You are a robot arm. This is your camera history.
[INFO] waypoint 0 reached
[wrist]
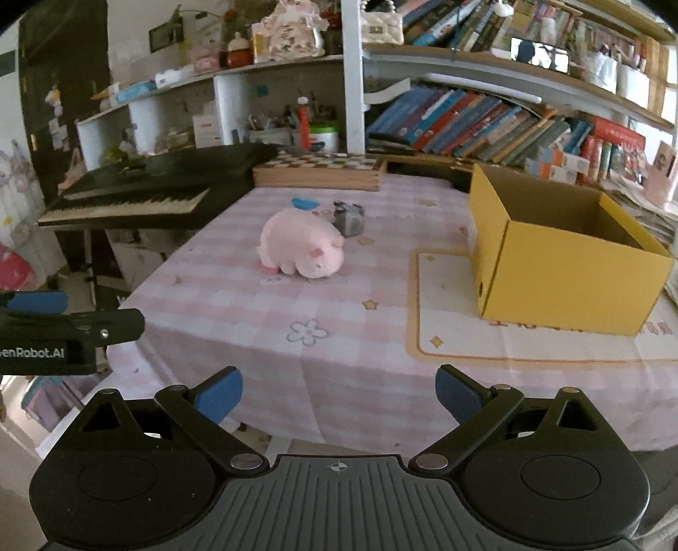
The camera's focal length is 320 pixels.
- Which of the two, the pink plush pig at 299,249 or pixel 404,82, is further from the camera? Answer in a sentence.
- Between the pink plush pig at 299,249 and pixel 404,82, the greater distance from the camera belongs to pixel 404,82.
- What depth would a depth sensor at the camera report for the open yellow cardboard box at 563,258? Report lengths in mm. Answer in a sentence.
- The z-distance from the camera to the open yellow cardboard box at 563,258 is 248 mm.
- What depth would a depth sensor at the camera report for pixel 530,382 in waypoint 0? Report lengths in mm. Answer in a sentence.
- From where the picture was taken, pixel 530,382 in waypoint 0 is about 248 mm away.
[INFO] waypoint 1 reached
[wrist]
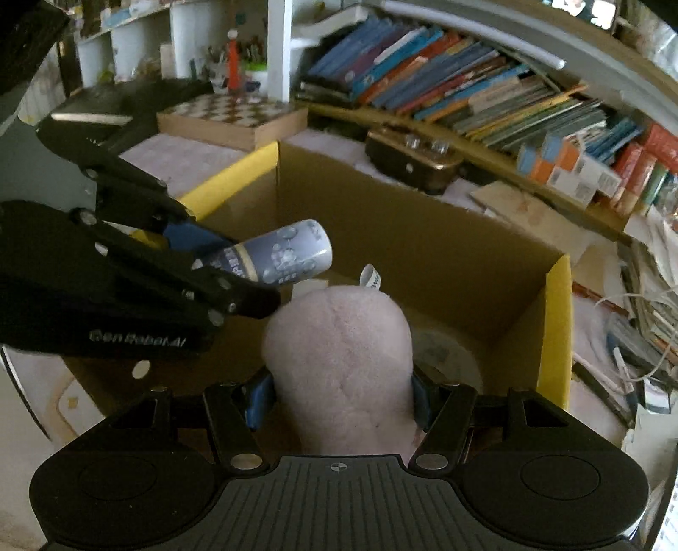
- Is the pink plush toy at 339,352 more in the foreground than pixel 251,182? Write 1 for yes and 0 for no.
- 1
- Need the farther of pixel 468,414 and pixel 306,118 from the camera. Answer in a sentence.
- Checking pixel 468,414 against pixel 306,118, the farther from the camera turns out to be pixel 306,118.
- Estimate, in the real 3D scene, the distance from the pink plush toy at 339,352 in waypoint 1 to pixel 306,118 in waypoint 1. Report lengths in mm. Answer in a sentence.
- A straight line from the pink plush toy at 339,352 in waypoint 1 to pixel 306,118 in waypoint 1 would be 525 mm long.
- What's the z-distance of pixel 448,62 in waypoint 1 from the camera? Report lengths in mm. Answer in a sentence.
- The distance from the camera to pixel 448,62 in waypoint 1 is 407 mm.
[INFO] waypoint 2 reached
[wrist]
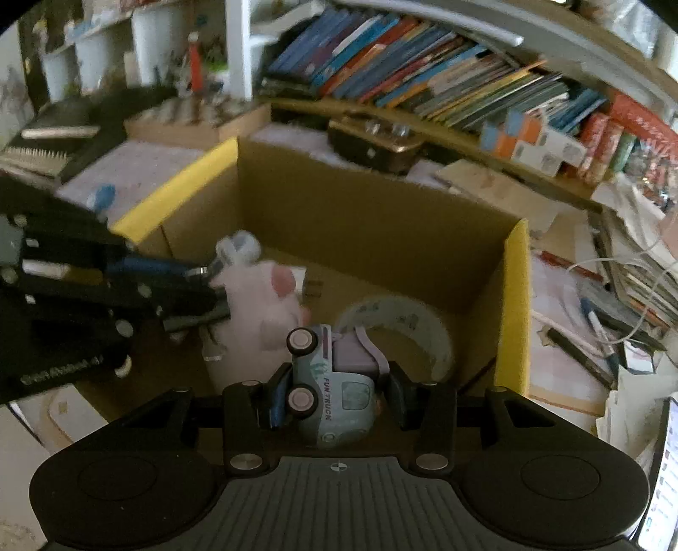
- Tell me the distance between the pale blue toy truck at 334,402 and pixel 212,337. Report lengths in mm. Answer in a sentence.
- Measured in 3D, the distance from the pale blue toy truck at 334,402 to pixel 212,337 is 97 mm.
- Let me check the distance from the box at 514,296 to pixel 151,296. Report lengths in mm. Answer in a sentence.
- In the real scene, the box at 514,296 and pixel 151,296 are separated by 181 mm, point to point.
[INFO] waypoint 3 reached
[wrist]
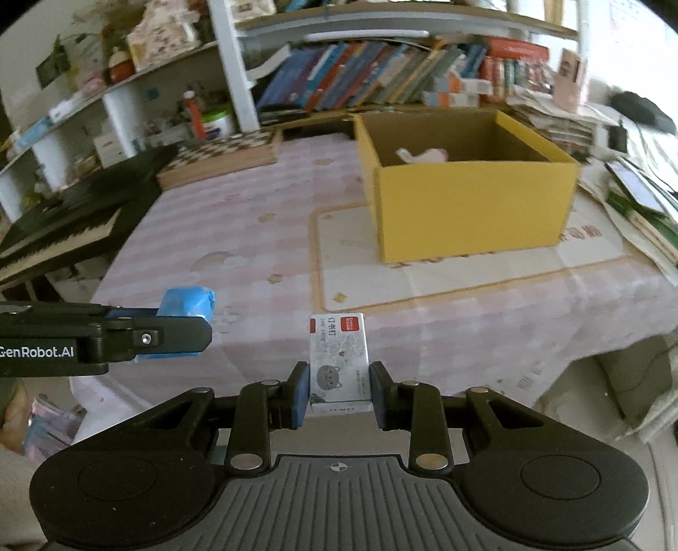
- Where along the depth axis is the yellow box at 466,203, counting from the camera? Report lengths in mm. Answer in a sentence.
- Along the camera's viewing axis, the yellow box at 466,203 is 292 mm out.
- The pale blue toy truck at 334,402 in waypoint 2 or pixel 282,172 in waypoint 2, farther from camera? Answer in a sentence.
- Between the pale blue toy truck at 334,402 in waypoint 2 and pixel 282,172 in waypoint 2, the one lying at greater depth is pixel 282,172 in waypoint 2.
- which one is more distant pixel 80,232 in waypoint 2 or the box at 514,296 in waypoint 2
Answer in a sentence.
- Of pixel 80,232 in waypoint 2 and the box at 514,296 in waypoint 2, the more remote from the camera is the box at 514,296 in waypoint 2.
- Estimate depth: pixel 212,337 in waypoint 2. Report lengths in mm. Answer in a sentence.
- Pixel 212,337 in waypoint 2 lies at roughly 176 mm from the camera.
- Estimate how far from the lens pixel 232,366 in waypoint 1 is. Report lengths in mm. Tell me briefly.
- The depth of pixel 232,366 in waypoint 1 is 226 mm.
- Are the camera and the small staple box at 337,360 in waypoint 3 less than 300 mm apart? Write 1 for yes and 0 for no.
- 1
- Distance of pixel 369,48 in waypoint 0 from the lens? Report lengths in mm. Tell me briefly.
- The depth at pixel 369,48 in waypoint 0 is 576 mm.
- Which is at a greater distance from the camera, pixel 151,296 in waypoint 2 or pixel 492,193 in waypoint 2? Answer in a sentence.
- Ranking pixel 151,296 in waypoint 2 and pixel 492,193 in waypoint 2 by depth, the farther comes out as pixel 492,193 in waypoint 2.
